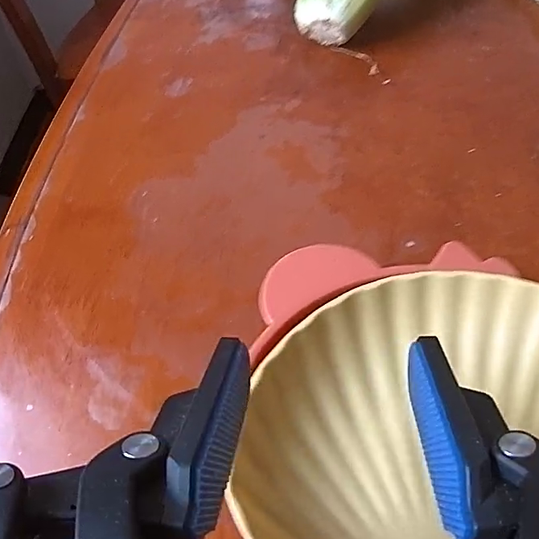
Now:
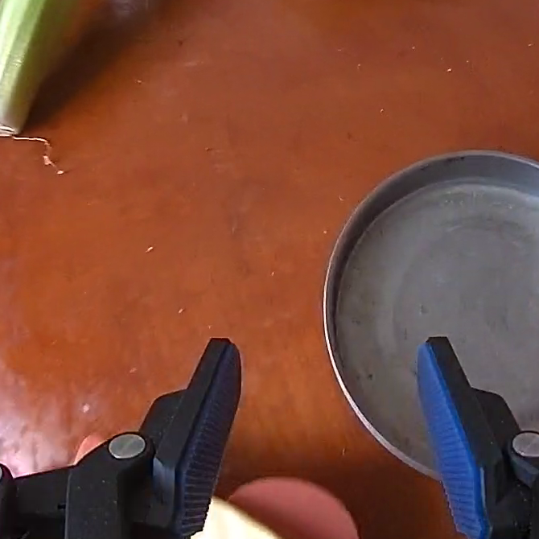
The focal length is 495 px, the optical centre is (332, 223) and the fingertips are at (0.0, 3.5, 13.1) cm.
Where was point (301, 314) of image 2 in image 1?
out of view
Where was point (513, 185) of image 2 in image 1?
out of view
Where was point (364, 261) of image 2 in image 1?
out of view
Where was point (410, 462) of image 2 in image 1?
out of view
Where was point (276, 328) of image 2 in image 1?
out of view
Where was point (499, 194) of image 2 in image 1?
out of view
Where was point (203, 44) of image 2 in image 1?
[491, 38]
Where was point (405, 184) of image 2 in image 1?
out of view
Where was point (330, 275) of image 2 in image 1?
out of view
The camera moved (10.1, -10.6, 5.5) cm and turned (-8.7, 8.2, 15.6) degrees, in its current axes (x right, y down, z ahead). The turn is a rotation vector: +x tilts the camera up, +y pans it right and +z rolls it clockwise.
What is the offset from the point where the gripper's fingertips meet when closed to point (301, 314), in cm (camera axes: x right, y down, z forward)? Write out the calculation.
Same point in image 1: out of view, so can't triangulate
Estimated depth ~ 19.8 cm
Right of the camera = (x - centre x) * depth / focal length = (301 - 332) * 19.8 / 495 = -1.2 cm
Down from the camera = (y - centre y) * depth / focal length = (314 - 223) * 19.8 / 495 = 3.6 cm
Offset = (right, down, depth) - fingertips = (-1.2, 3.6, 19.8) - (0.0, 3.5, 13.1) = (-1.2, 0.1, 6.7) cm
Between the fingers? no
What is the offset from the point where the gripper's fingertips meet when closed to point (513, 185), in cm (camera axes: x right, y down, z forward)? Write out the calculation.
Same point in image 1: out of view, so can't triangulate
Estimated depth ~ 21.4 cm
Right of the camera ~ 8.2 cm
Down from the camera ~ -1.7 cm
Offset = (right, down, depth) - fingertips = (8.2, -1.7, 21.4) - (0.0, 3.5, 13.1) = (8.2, -5.2, 8.3) cm
Between the fingers? no
